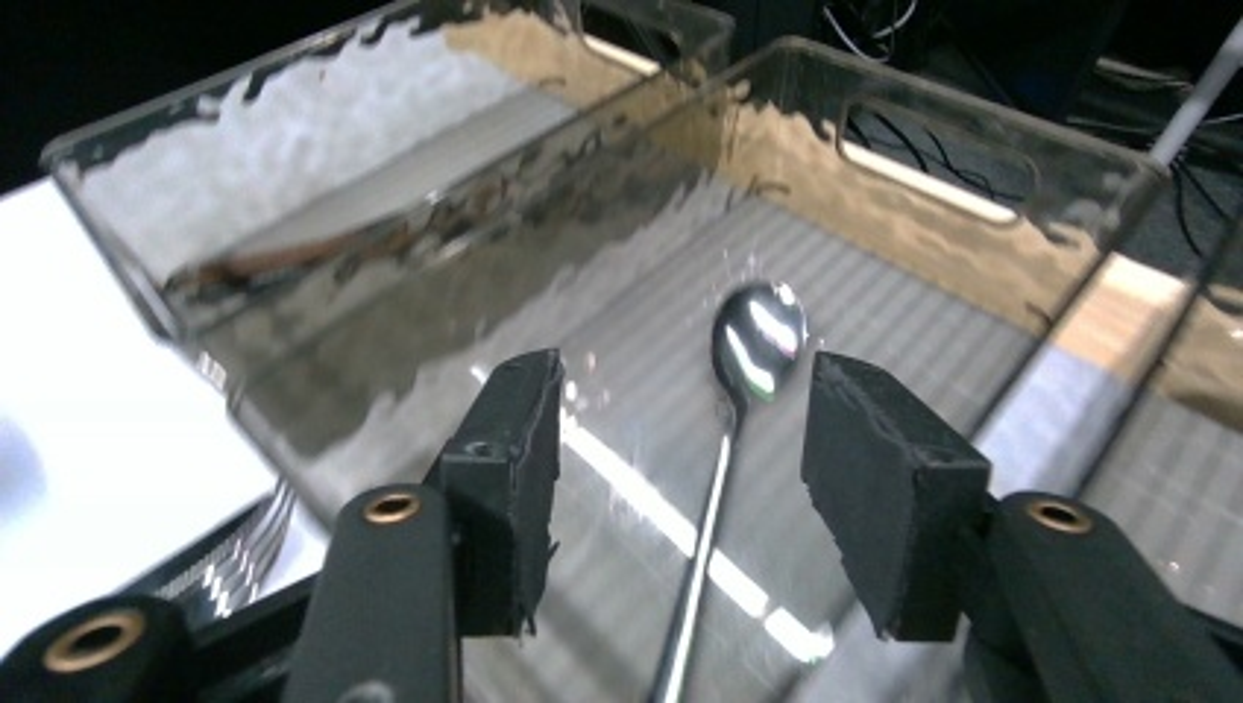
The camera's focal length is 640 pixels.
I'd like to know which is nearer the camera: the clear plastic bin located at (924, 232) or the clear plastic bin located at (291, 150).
clear plastic bin located at (924, 232)

